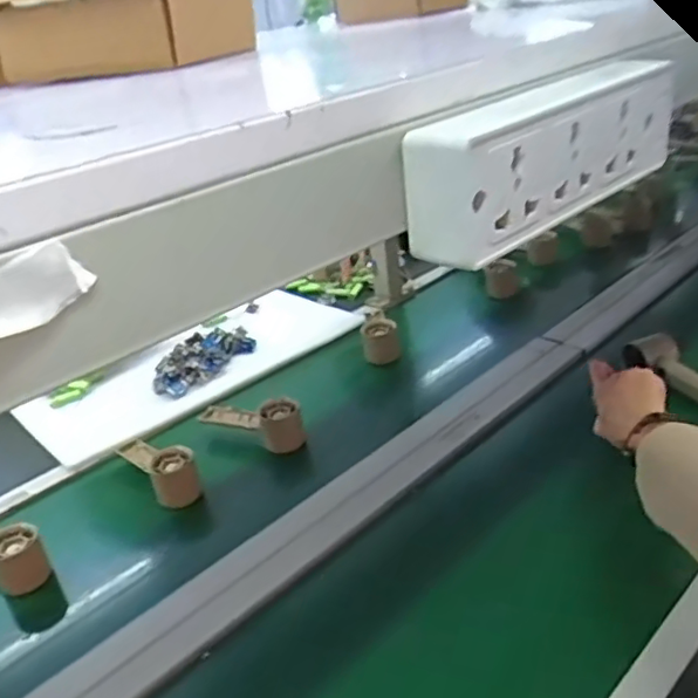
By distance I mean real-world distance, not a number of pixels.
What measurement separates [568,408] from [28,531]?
653 millimetres

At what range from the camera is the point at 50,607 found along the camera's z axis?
802 millimetres

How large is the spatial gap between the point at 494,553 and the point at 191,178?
25.93 inches

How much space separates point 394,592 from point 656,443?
30.2 cm

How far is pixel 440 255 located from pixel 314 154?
0.213ft

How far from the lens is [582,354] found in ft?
3.52

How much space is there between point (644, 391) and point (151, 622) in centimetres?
54.7

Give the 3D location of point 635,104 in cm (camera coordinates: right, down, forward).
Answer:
(12.8, -10.9, 31.7)

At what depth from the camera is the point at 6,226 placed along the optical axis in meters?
0.18

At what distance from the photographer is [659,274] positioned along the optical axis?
127.2 centimetres

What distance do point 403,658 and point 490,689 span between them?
84 mm

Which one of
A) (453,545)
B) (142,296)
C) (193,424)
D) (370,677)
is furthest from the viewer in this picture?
(193,424)

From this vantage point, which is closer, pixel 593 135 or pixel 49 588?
pixel 593 135

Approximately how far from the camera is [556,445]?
0.86m

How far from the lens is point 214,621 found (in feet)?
2.29

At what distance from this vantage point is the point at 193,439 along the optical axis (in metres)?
1.02

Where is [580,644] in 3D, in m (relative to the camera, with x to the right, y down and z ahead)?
(0.226, 0.289, 0.696)

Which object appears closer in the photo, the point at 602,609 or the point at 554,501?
the point at 602,609

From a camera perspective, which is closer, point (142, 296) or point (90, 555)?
point (142, 296)

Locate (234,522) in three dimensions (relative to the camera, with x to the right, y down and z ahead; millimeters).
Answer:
(-139, 212, 868)

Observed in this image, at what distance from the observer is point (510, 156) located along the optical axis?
0.26 m

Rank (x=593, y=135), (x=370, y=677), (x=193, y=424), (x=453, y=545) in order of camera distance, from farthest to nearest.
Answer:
(x=193, y=424)
(x=453, y=545)
(x=370, y=677)
(x=593, y=135)

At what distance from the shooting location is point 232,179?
0.22m
